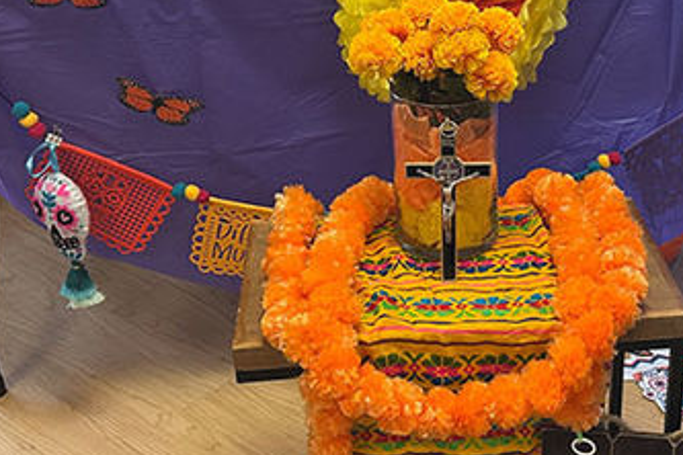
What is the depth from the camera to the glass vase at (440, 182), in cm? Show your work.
Edges: (435, 105), (435, 257)
Physical span parallel to the image plane ~ 18.9 cm
Apparent span = 257 - 105 = 152 px
Focal length ~ 1110 px
Distance from the camera = focal length * physical span / apparent span = 1110 * 18.9 / 152 = 138.0 cm
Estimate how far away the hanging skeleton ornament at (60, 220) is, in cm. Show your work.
Edges: (42, 139), (95, 306)
Physical span parallel to the image plane ~ 27.5 cm
Apparent span = sqrt((95 - 42)**2 + (306 - 139)**2) = 175 px
Distance from the camera = focal length * physical span / apparent span = 1110 * 27.5 / 175 = 174.4 cm
